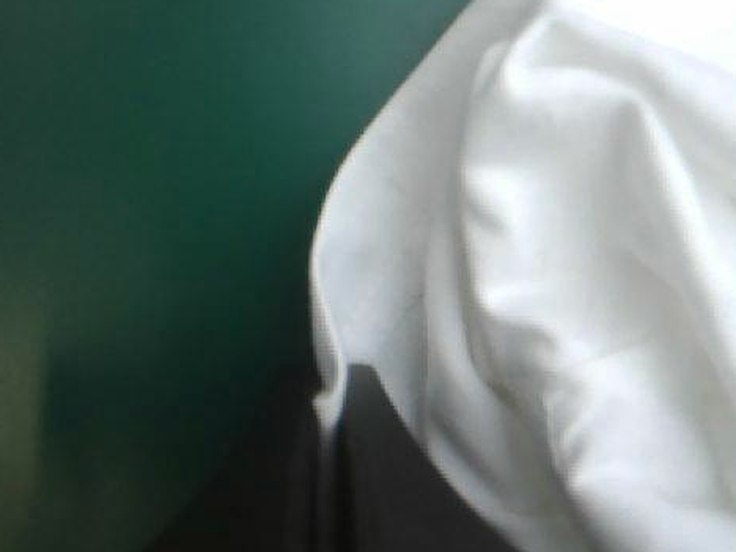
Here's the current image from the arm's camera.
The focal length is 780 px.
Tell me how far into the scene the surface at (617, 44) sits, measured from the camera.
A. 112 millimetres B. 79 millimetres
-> A.
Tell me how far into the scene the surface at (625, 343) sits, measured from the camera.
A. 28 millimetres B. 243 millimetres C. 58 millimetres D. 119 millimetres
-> D.
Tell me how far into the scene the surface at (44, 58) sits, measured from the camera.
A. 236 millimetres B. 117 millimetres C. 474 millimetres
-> B.
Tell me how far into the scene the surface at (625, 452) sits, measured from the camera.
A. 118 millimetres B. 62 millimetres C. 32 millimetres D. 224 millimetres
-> A.
